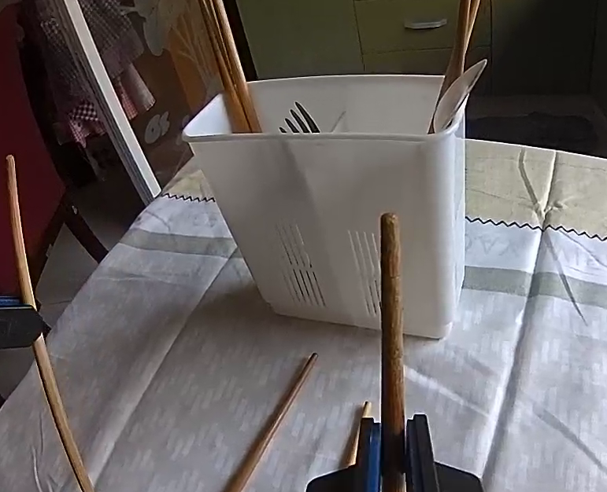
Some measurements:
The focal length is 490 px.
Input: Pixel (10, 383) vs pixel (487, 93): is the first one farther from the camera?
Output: no
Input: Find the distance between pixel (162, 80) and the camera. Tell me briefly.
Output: Around 115.7 centimeters.
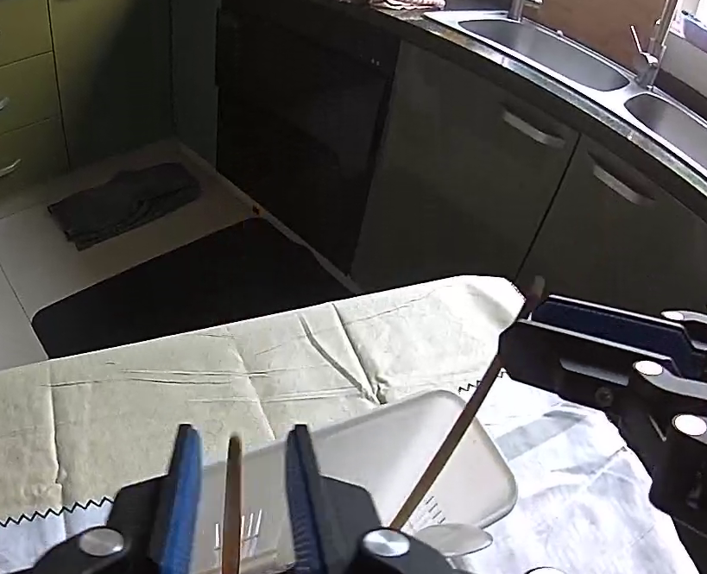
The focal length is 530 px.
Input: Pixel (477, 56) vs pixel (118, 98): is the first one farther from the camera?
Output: no
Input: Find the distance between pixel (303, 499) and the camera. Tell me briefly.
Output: Around 9.4 centimeters.
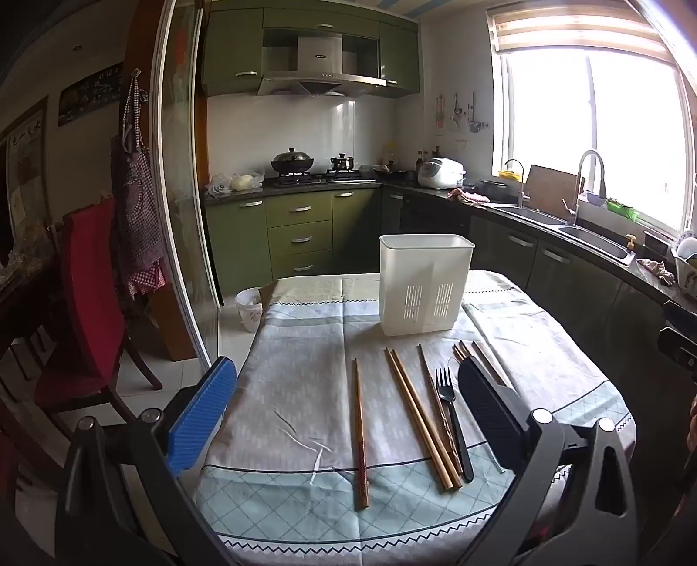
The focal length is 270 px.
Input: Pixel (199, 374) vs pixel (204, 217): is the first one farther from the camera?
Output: no
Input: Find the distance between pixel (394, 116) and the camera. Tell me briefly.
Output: Around 221.3 centimeters.
